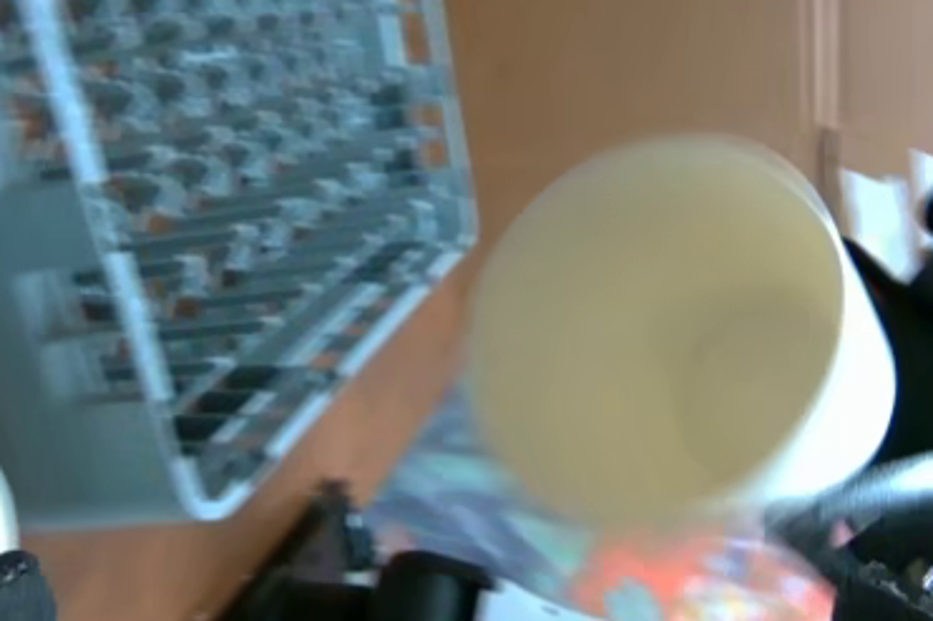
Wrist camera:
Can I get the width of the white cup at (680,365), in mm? Maybe 75 mm.
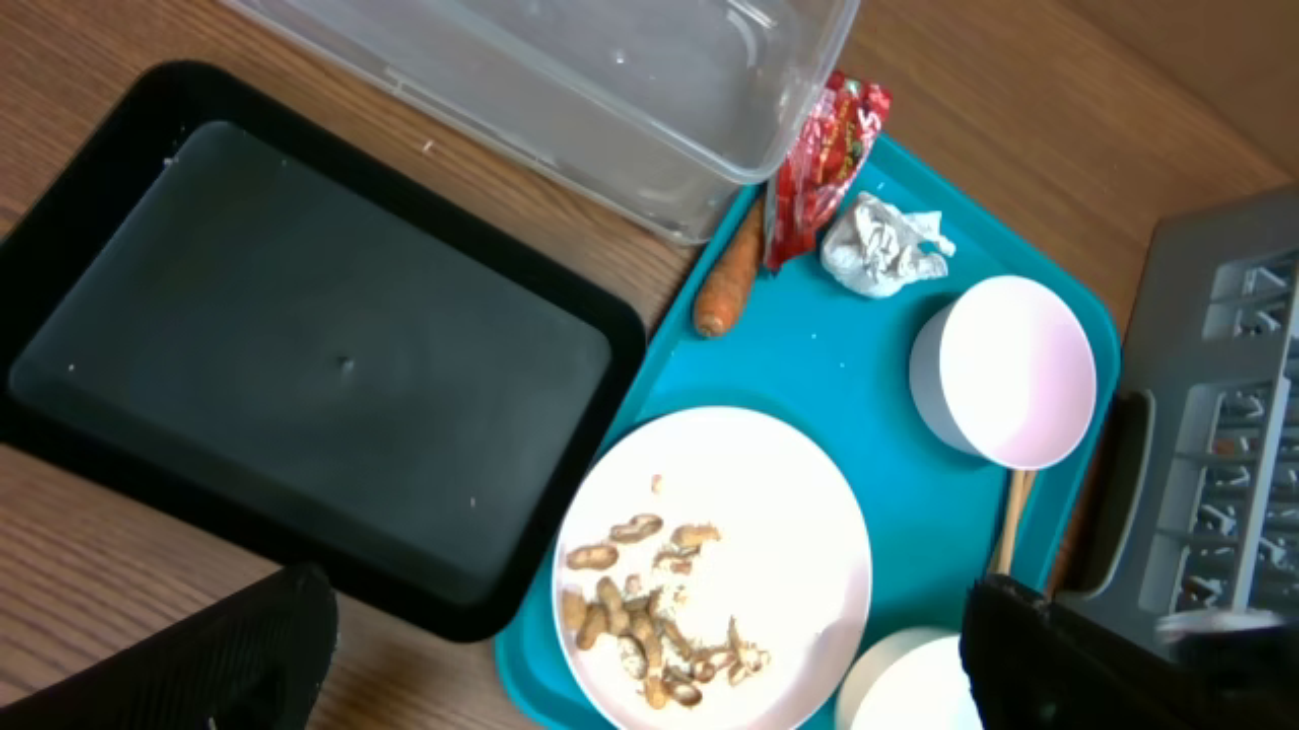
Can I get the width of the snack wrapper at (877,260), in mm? Maybe 53 mm.
